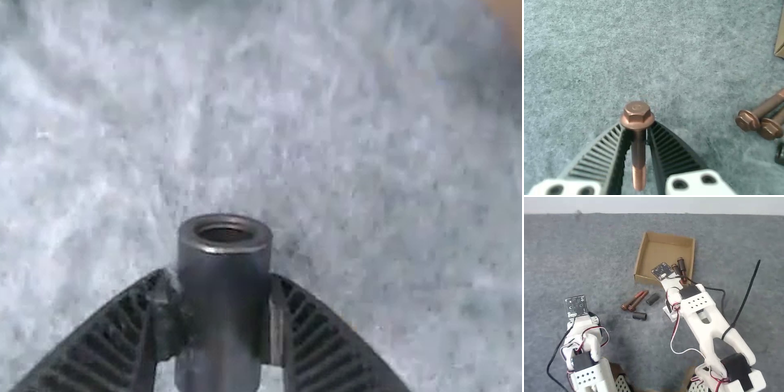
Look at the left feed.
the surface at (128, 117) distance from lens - 14.9 cm
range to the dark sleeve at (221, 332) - 11.5 cm
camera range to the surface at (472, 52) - 14.9 cm
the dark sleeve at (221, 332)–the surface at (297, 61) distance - 7.0 cm
